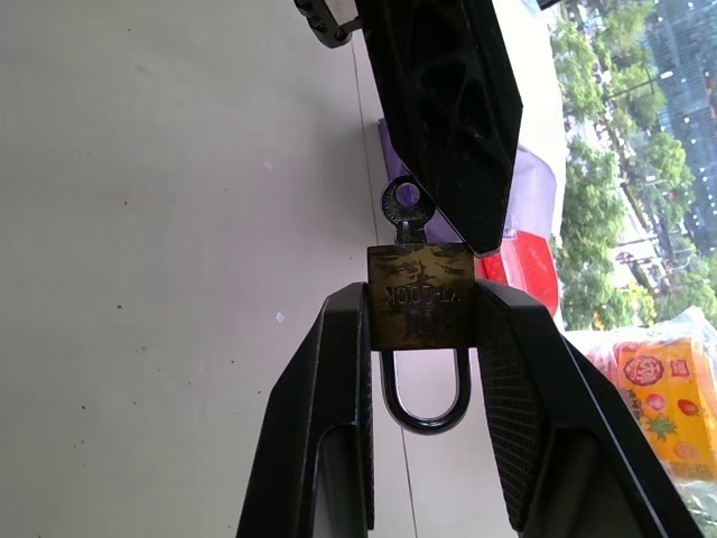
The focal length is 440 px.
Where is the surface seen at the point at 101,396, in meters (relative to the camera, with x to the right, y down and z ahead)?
(-0.107, 0.054, 0.186)

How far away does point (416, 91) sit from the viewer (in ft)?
0.298

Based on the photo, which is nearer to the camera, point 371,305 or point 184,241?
point 371,305

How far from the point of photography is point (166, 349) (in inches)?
8.35

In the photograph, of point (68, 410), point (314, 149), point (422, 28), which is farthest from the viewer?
point (314, 149)

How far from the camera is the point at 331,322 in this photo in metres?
0.078

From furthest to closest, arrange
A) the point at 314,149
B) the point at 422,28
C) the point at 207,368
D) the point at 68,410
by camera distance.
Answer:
1. the point at 314,149
2. the point at 207,368
3. the point at 68,410
4. the point at 422,28

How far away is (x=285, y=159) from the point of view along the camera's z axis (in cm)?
31.1

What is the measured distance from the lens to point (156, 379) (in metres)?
0.205

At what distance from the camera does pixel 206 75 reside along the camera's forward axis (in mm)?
277

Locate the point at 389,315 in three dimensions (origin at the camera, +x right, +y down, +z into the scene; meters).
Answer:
(0.008, 0.010, 0.098)

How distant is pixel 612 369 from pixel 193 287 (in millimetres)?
370

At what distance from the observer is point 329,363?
6.9cm

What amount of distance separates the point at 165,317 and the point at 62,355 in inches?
1.86

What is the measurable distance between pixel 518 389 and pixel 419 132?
0.186 feet

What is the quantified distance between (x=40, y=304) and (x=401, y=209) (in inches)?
6.29

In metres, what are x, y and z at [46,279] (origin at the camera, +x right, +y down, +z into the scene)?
(-0.127, 0.004, 0.181)

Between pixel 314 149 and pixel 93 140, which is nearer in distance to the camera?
pixel 93 140

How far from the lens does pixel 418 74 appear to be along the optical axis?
0.291 ft

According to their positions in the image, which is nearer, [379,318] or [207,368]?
[379,318]

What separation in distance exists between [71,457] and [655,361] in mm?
432

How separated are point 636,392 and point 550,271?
0.132 metres

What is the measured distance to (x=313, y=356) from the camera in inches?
2.81
